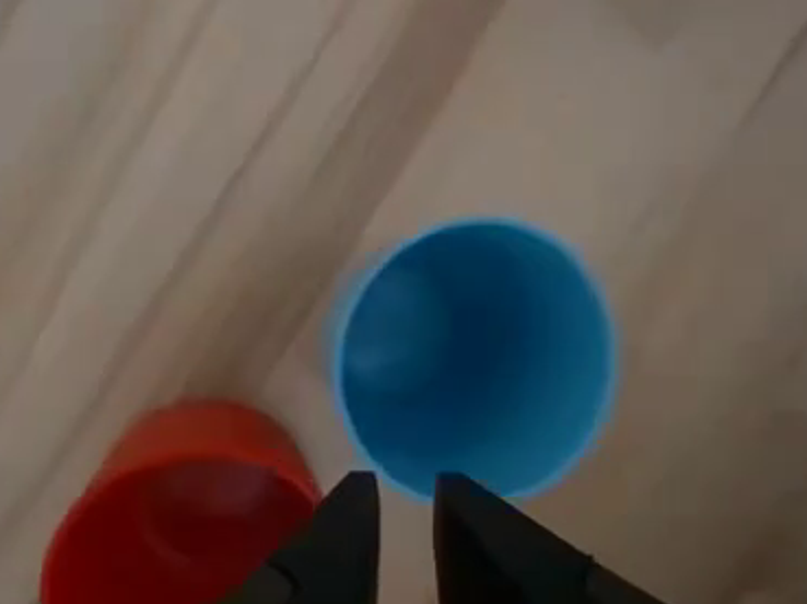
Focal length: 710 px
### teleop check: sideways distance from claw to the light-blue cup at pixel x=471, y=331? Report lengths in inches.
right 1.4

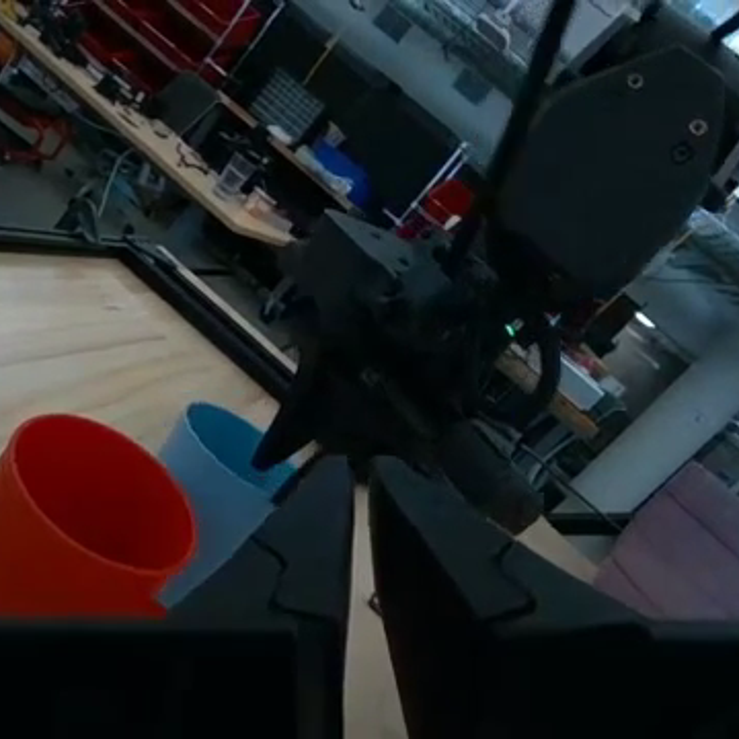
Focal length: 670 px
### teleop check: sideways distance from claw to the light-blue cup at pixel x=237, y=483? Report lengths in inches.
left 1.7

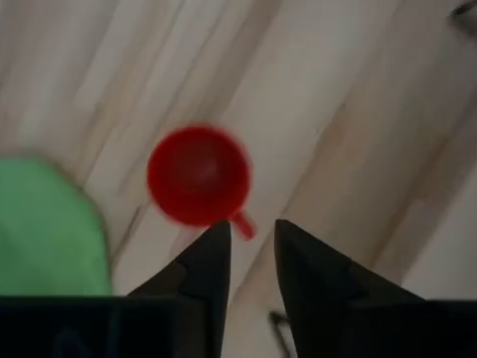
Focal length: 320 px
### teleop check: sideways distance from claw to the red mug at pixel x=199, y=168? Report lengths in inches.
left 1.7

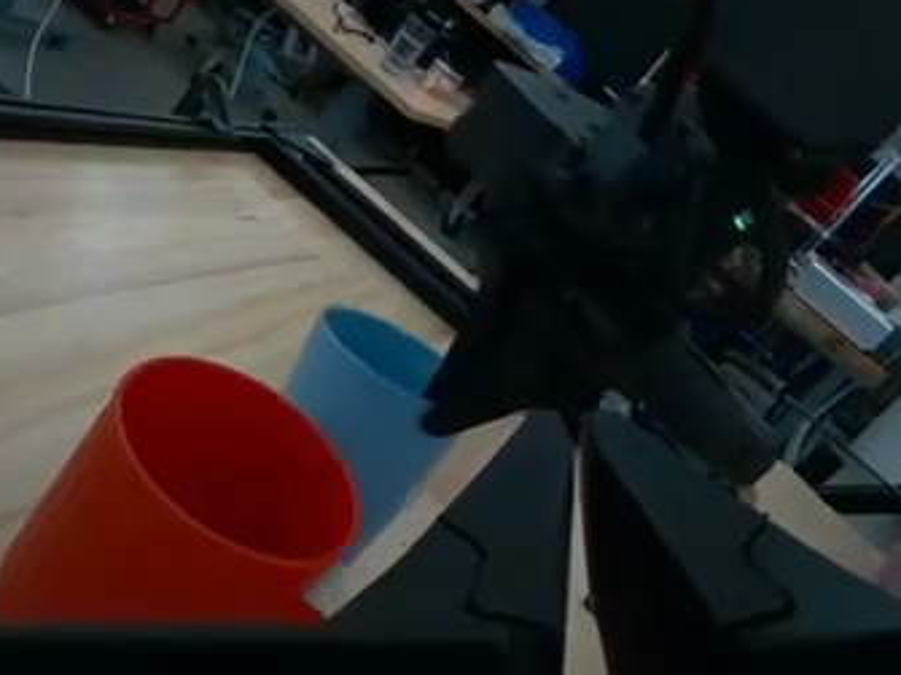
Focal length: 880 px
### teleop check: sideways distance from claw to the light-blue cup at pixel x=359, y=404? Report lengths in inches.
left 2.5

